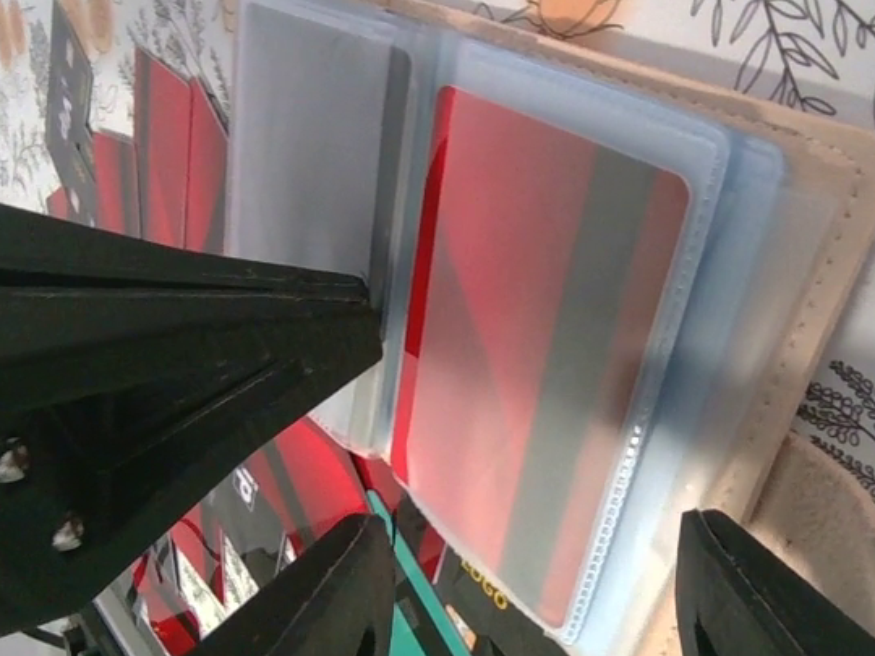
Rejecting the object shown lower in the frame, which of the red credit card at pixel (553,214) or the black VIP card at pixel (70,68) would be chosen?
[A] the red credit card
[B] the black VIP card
B
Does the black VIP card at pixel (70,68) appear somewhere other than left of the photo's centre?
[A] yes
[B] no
B
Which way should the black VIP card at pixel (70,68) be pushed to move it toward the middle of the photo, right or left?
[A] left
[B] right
B
